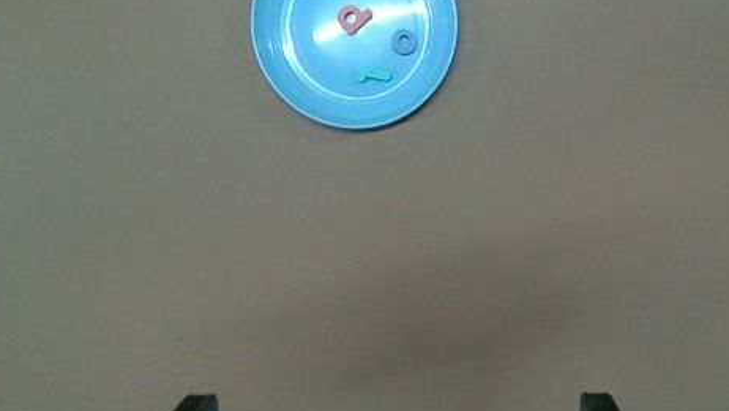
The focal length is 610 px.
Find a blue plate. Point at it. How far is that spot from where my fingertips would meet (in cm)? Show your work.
Where the fingertips would meet: at (402, 406), depth ≈ 16.4 cm
Blue plate: at (352, 21), depth ≈ 60.3 cm
Forward = object depth - fingertip depth = 60.3 - 16.4 = 43.9 cm
Right of the fingertips ≈ -7.6 cm
Down from the fingertips ≈ -21.3 cm
Distance = sqrt(forward^2 + right^2 + down^2) = sqrt(43.9^2 + (-7.6)^2 + (-21.3)^2) = 49.4 cm
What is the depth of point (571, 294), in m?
0.646
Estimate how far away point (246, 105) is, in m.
0.613
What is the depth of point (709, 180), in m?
0.640
